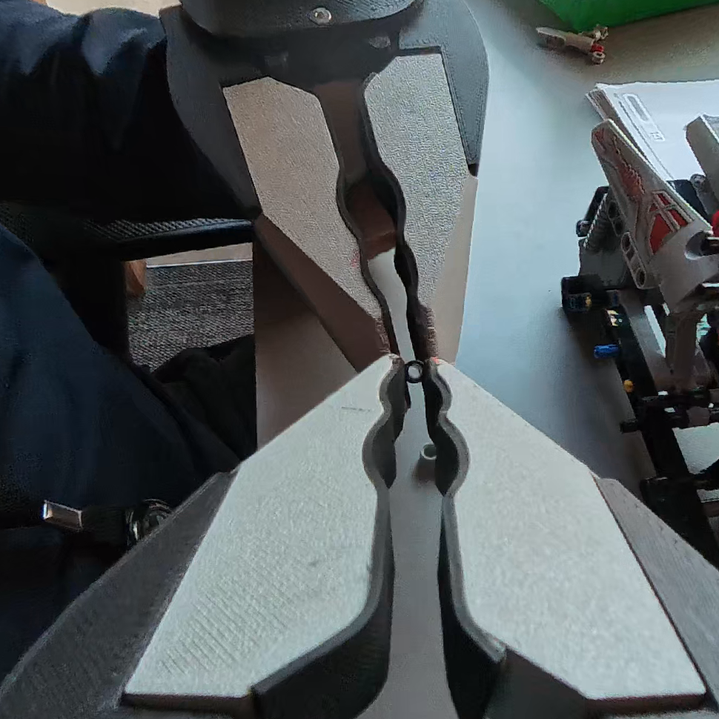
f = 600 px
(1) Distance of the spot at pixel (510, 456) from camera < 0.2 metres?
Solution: Yep.
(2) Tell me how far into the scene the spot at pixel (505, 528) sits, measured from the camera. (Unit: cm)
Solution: About 8.2 centimetres.
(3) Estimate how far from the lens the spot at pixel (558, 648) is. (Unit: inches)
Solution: About 2.5 inches.
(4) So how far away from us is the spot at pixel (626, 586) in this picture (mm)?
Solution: About 71 millimetres.
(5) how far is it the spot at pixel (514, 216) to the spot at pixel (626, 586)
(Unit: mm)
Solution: About 265 millimetres.
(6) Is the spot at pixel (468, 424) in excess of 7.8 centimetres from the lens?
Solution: Yep.
